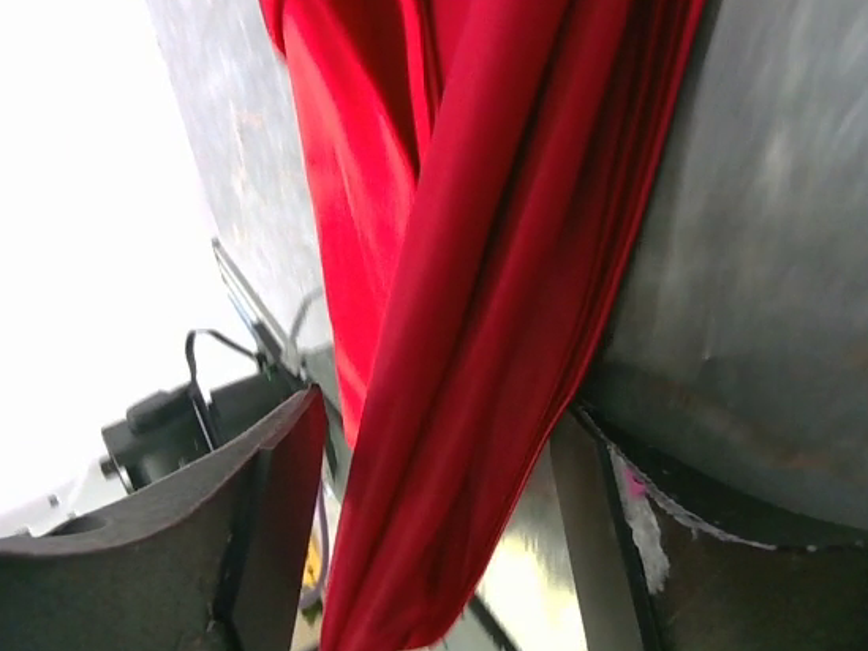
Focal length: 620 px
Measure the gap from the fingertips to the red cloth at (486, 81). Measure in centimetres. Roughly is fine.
8 centimetres

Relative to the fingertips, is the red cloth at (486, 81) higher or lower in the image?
higher

